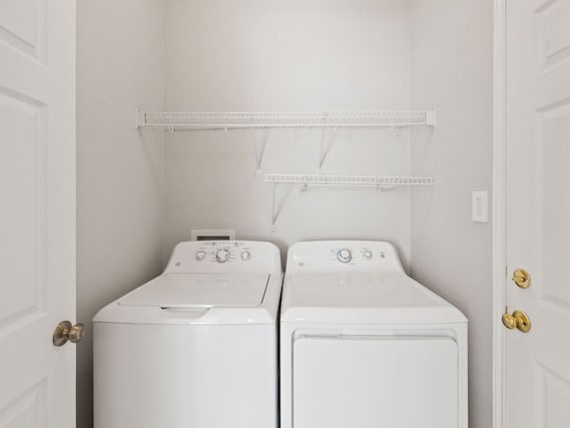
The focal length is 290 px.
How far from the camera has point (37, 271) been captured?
79 cm

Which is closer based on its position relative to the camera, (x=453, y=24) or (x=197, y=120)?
(x=453, y=24)

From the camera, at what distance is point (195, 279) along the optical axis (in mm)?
1516

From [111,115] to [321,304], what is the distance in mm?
1271

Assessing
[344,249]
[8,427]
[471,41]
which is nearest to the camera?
[8,427]

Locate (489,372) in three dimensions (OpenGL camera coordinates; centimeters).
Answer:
(76, -59, -107)

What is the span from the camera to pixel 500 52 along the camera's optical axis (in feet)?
3.29

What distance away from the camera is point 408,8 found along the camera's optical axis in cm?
183

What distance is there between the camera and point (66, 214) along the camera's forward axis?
0.89 metres

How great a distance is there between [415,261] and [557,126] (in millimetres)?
1107

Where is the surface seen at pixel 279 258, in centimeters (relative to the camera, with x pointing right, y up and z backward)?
(-3, -26, -172)

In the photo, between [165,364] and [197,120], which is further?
[197,120]

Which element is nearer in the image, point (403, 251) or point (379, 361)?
point (379, 361)

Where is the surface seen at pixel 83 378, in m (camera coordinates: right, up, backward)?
(-0.83, -0.68, -1.20)

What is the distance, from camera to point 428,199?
63.2 inches

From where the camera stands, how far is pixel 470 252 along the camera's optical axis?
3.95ft

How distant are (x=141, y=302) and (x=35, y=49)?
0.88 m

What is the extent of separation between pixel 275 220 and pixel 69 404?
4.16 feet

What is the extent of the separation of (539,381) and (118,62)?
2.08 meters

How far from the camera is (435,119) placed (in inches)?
59.4

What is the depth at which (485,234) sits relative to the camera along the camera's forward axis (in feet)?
3.62

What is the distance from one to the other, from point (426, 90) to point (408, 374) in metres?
1.43

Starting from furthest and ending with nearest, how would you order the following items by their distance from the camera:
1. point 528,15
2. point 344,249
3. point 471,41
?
point 344,249 > point 471,41 > point 528,15
